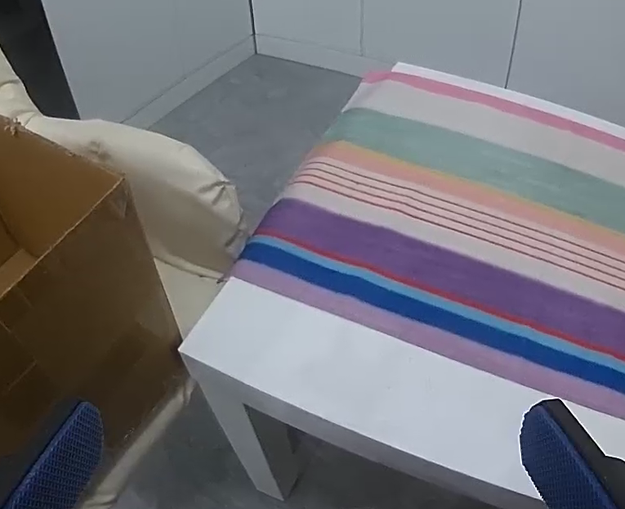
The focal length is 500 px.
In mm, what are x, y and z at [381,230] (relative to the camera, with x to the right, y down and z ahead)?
(66, -23, 480)

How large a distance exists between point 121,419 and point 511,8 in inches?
50.01

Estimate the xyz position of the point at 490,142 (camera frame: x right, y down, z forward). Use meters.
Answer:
(0.216, -0.136, 0.572)

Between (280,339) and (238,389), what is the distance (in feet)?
0.178

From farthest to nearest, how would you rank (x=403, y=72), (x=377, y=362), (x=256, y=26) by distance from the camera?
(x=256, y=26)
(x=403, y=72)
(x=377, y=362)

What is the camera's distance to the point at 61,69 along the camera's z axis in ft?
3.514

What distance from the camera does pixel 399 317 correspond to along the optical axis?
1.361ft

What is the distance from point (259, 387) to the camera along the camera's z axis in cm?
37.9

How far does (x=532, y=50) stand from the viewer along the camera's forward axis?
116.9 cm

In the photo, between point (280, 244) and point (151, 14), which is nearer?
point (280, 244)

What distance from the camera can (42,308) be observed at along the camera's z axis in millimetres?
255

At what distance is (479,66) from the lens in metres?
1.297

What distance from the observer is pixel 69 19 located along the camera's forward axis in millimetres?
1022

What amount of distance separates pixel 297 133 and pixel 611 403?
115.2 cm

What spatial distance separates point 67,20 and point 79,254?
41.20 inches

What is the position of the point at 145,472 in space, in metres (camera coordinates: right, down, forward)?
(-0.283, 0.367, 0.758)

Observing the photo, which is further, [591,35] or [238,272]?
[591,35]

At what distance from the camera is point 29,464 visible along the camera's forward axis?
0.076 meters

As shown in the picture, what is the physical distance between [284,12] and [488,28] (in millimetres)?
678

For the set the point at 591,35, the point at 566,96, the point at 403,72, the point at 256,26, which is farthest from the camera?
the point at 256,26

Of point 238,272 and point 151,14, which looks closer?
point 238,272

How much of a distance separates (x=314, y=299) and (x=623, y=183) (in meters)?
0.405

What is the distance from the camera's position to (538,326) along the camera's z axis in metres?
0.399
